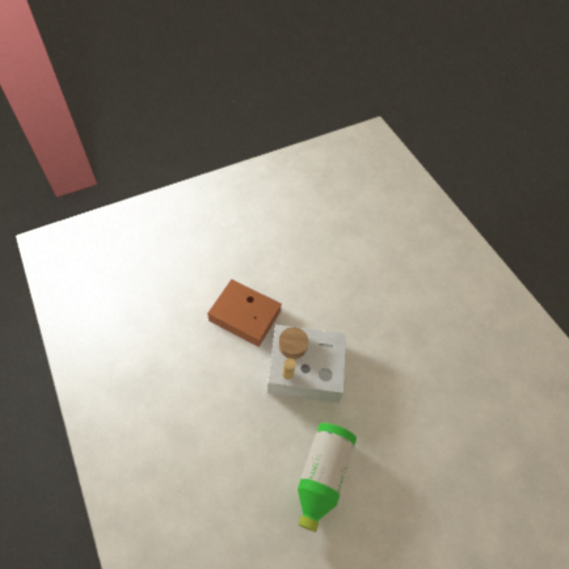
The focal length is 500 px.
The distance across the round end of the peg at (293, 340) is 5.3cm.
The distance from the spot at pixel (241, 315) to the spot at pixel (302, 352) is 15.0cm.
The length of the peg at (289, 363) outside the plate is 4.9cm.
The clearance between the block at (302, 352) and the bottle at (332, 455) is 5.4cm.
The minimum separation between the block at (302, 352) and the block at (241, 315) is 1.5cm.
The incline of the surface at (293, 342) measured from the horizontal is 0°.
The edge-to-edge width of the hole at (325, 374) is 2.5cm.
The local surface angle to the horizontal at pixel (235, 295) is 0°.
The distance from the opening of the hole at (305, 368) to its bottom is 1.7cm.
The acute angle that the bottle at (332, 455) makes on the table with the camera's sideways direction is 70°.
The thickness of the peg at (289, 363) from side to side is 2.0cm.
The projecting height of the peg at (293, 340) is 2.3cm.
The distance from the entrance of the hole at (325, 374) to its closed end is 1.1cm.
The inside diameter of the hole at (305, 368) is 1.8cm.
